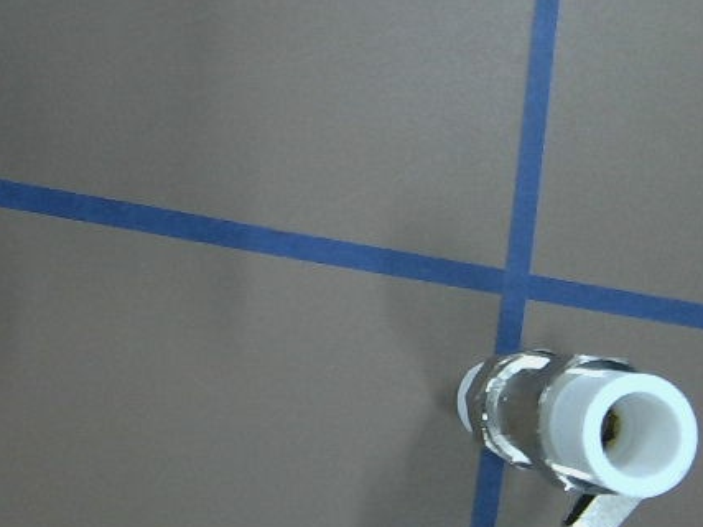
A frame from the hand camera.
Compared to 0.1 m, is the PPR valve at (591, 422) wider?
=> No.
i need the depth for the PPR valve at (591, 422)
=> Around 0.207 m.
